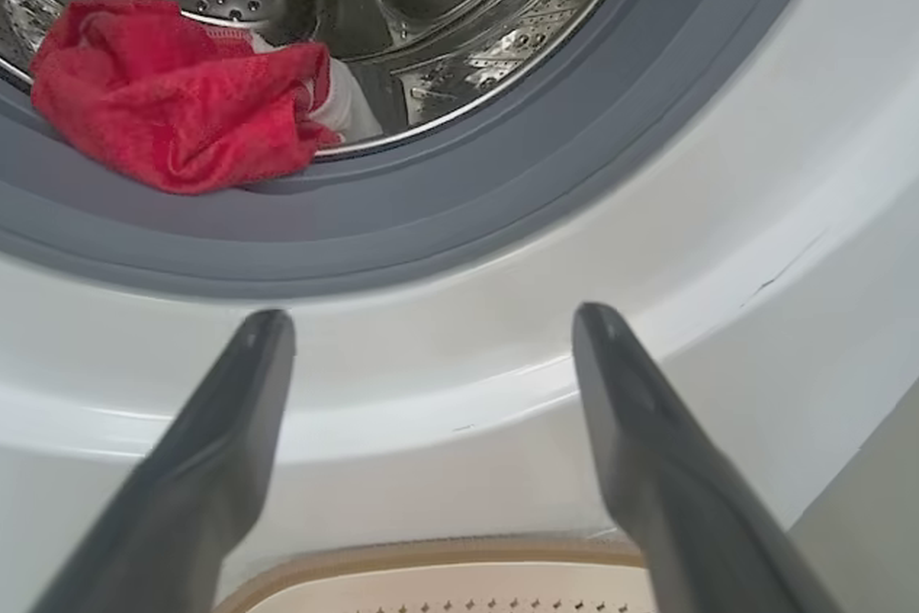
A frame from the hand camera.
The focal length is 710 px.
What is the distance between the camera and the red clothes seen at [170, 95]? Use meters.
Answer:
0.265 m
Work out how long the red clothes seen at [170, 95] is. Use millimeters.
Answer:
122 mm
